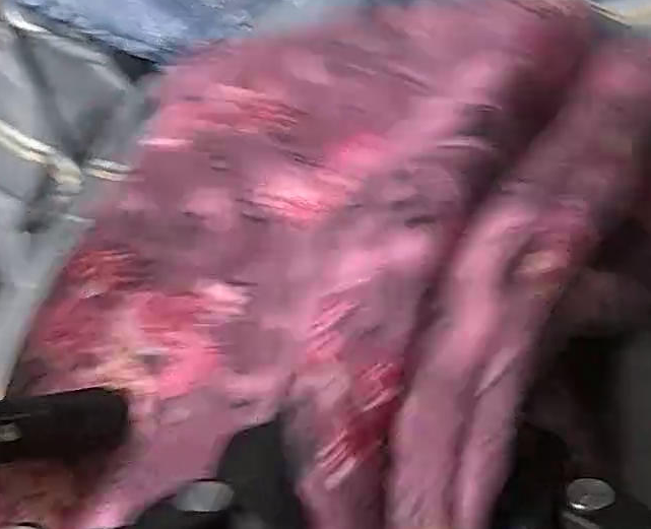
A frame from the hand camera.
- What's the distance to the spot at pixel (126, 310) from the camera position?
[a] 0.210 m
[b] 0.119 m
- a
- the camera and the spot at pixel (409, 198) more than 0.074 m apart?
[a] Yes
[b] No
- a
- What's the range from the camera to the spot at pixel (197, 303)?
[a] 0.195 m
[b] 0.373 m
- a
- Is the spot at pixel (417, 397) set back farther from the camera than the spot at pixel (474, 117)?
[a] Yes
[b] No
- b
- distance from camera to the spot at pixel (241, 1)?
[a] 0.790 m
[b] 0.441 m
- b
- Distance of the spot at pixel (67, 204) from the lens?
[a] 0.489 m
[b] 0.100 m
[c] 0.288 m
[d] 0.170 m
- a
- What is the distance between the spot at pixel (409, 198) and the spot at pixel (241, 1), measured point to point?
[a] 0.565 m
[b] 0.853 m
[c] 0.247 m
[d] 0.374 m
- d
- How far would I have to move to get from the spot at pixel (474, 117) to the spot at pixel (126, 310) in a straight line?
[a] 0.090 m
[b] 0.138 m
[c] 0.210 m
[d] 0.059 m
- b
